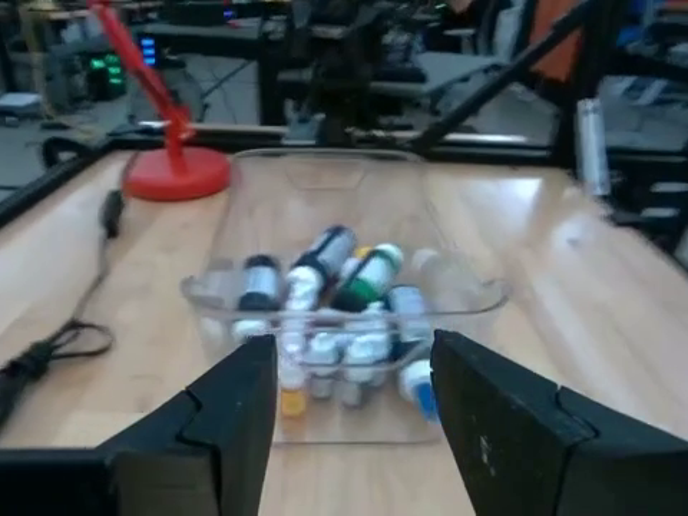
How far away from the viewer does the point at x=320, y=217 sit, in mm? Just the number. 547
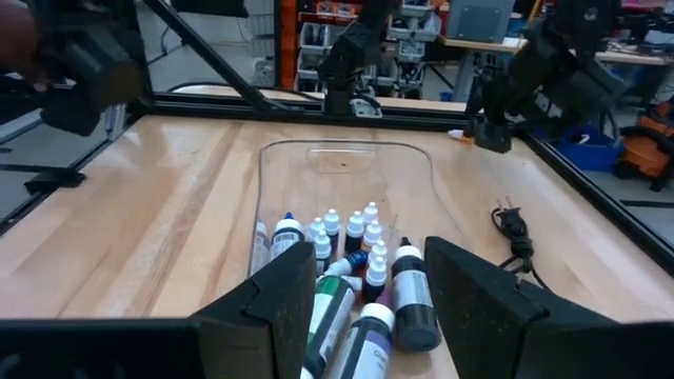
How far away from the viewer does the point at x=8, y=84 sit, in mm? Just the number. 588
